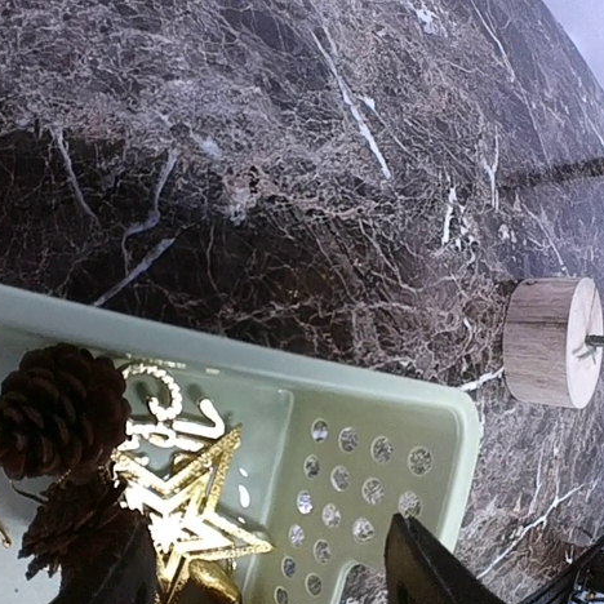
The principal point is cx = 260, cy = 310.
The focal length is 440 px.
What move, in centimetres along the camera axes (x right, y forward, z up), would bring the gripper's fingertips exactly to the pinecone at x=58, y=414?
Answer: -5.2, 0.7, 2.8
Please report the offset of the gold star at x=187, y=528 from the fingertips as a signed x, y, z triple in centimetres along the camera axes x right, y forward, z up.
Answer: -3.0, 5.7, -2.7
